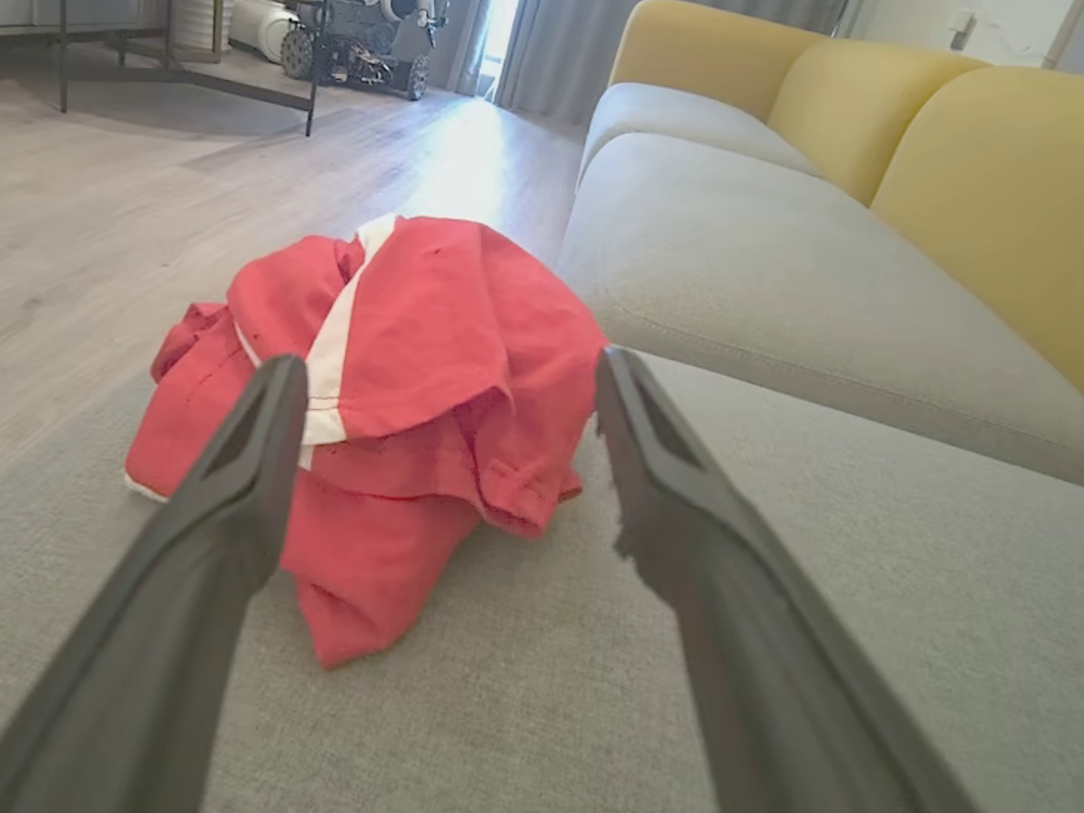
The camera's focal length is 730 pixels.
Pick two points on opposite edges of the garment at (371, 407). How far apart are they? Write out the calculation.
True size ≈ 15.6 cm
Edge pixels: (235, 277), (499, 528)
Size in pixels = √((499 − 235)² + (528 − 277)²) = 364 px
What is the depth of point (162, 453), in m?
0.28
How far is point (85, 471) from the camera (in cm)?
32.4
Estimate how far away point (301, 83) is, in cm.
311.9
